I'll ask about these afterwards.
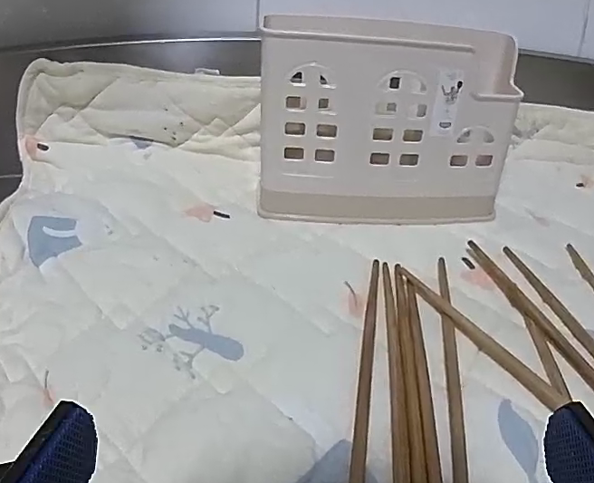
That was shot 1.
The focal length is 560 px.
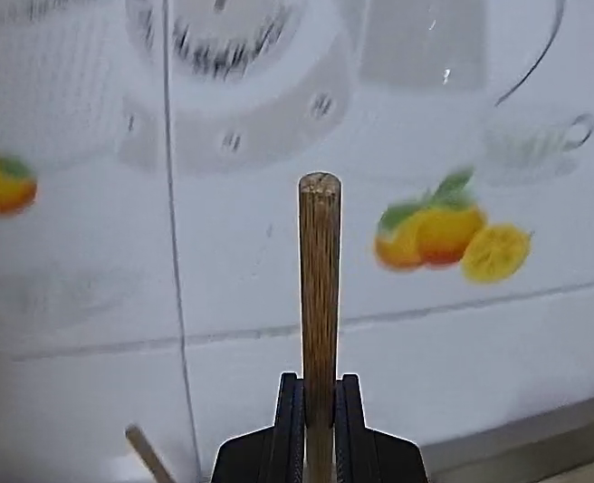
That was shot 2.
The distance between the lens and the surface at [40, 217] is 9 inches.
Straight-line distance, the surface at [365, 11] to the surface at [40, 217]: 7 inches.
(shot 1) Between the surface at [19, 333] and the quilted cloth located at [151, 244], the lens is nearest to the surface at [19, 333].
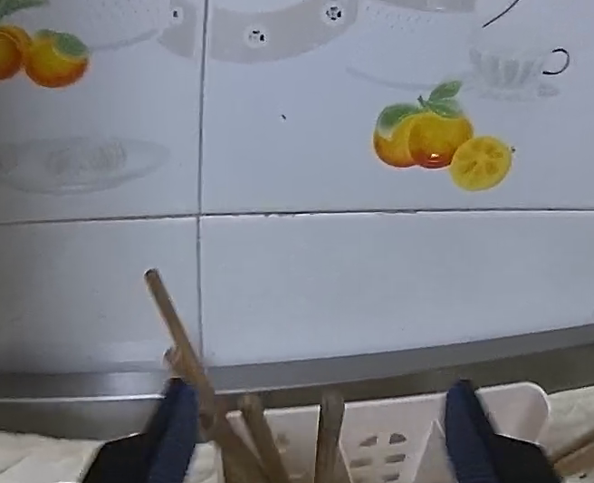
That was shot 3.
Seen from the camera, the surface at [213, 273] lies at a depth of 13 inches.
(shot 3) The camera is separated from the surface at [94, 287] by 13 inches.
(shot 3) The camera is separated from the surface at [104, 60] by 10 inches.
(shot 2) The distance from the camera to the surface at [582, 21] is 10 inches.
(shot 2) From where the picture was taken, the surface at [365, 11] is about 9 inches away.
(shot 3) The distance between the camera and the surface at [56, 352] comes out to 13 inches.
